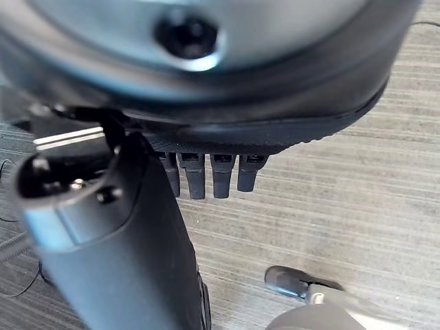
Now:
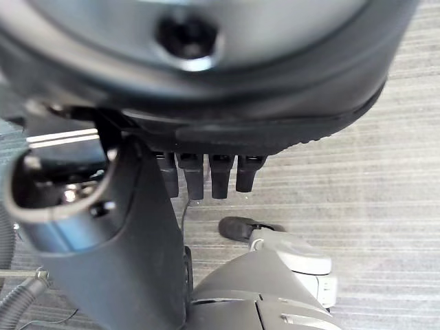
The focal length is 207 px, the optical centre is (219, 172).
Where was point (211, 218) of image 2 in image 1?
hidden
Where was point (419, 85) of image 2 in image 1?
[380, 154]
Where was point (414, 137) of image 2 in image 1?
[360, 205]
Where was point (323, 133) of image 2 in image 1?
on the gripper
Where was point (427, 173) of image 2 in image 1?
[365, 244]
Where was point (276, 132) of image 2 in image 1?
on the gripper
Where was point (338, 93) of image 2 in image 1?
on the gripper
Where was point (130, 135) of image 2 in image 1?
on the gripper
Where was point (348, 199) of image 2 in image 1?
[284, 248]
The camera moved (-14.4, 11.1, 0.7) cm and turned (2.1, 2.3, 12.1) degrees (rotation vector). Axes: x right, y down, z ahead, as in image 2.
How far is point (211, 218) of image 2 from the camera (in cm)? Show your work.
Match in image 1: hidden, so can't triangulate
Depth ~ 62.4 cm
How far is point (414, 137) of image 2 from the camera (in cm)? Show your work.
Match in image 1: (360, 205)
Lens distortion: small
Corrected for the turn = (360, 205) rotated by (-2.1, -2.3, -12.1) degrees = (353, 183)
Parallax in x = 353 - 414 = -61 px
Pixels from centre = 353 - 219 = 134 px
Depth = (focal length * move right - pixels from centre * move ahead) / parallax = (207 * (-14.4) - 134 * 0.7) / (-61) = (-2980.8 - 93.8) / (-61) = -3074.6 / (-61) = 50.4 cm
